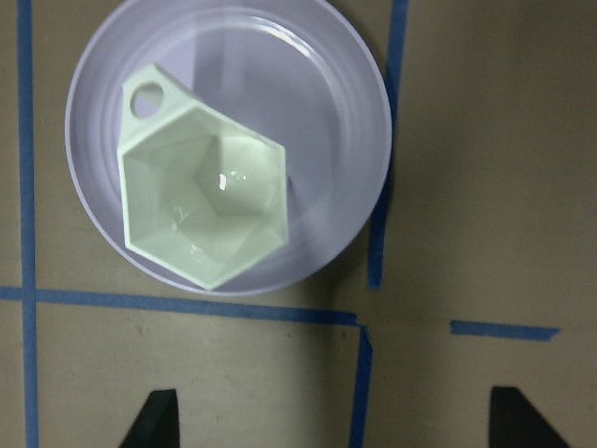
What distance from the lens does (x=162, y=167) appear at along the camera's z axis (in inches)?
10.47

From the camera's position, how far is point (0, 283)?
35.8 cm

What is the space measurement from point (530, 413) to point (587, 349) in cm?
26.4

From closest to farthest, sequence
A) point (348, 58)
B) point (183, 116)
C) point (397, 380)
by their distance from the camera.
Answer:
point (183, 116), point (348, 58), point (397, 380)

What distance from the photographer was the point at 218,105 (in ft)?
1.061

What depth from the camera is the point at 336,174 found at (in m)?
0.323

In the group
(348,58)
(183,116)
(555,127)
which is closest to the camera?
(183,116)

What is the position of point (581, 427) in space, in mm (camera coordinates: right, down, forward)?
(199, 143, 360)

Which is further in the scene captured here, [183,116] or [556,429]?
[556,429]

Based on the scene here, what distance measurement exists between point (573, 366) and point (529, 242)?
9.4 centimetres

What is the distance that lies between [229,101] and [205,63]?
1.10 inches

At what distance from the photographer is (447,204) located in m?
0.334

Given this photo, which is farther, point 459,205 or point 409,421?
point 409,421

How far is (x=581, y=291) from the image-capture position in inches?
13.43

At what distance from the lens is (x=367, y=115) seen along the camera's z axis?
0.308m

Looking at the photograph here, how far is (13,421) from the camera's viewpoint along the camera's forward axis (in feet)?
1.240

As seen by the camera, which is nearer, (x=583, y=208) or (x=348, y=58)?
(x=348, y=58)

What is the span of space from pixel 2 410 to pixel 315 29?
34.9 centimetres

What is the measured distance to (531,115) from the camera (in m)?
0.321

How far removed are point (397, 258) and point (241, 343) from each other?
0.123 m

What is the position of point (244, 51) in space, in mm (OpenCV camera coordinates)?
(-34, -108, 315)

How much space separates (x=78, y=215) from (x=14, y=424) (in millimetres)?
168

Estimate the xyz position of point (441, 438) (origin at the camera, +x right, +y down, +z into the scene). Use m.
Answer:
(0.102, 0.153, 0.366)
